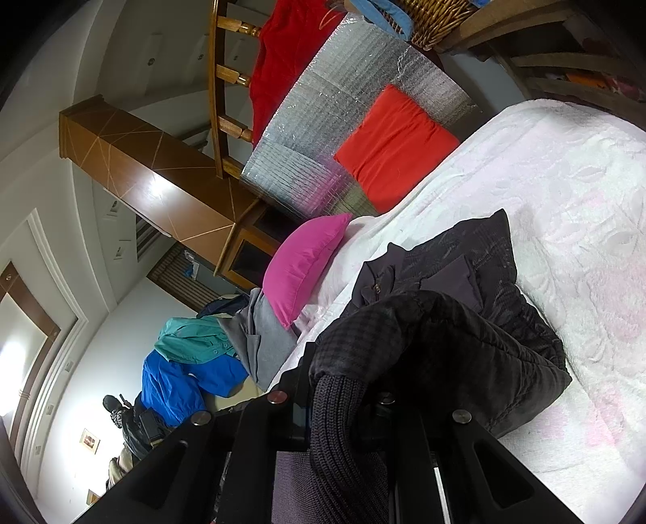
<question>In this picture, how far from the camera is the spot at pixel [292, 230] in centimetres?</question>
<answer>117.6 centimeters</answer>
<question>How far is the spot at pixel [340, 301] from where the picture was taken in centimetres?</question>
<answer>69.5 centimeters</answer>
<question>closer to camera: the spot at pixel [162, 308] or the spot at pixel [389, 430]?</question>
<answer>the spot at pixel [389, 430]</answer>
